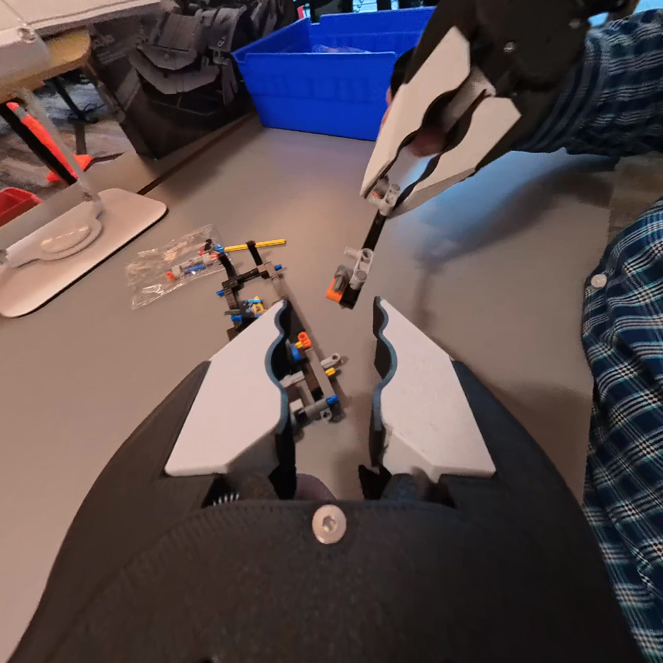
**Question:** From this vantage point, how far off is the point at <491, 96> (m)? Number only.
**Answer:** 0.176

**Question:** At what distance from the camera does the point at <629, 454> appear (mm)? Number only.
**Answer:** 158

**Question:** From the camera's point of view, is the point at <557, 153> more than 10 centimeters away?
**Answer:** yes

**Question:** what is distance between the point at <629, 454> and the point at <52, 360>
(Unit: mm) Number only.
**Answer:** 452

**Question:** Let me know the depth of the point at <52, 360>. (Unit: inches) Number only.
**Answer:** 10.5

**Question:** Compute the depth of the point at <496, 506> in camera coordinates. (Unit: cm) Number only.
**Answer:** 5.5

